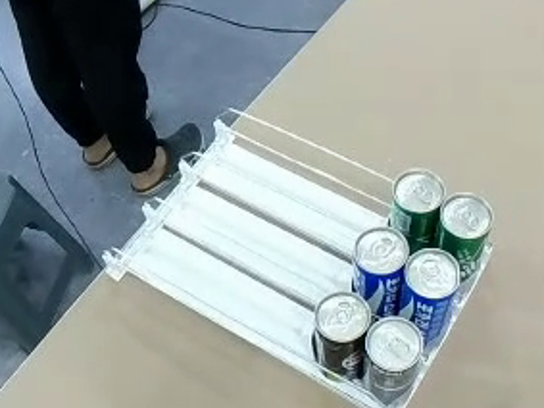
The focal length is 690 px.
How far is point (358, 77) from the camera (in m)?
0.92
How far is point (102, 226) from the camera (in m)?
1.97
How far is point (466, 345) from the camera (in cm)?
72.0
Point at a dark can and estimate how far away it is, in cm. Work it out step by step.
Pixel: (343, 316)
Opposite edges: (314, 332), (364, 337)
Span in pixels = sqrt((364 - 314)**2 + (337 - 332)**2) = 50 px
True span ~ 4.6 cm
Depth = focal length * true span / span in pixels = 690 * 4.6 / 50 = 63.5 cm
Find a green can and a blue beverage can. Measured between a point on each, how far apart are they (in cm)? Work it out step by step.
Green can: pixel (416, 191), depth ~ 65.6 cm
Blue beverage can: pixel (381, 249), depth ~ 63.1 cm
Difference in the image plane ~ 7.0 cm
Depth difference = 65.6 - 63.1 = 2.5 cm
Total distance = sqrt(difference in the image plane**2 + depth difference**2) = sqrt(7.0**2 + 2.5**2) = 7.4 cm
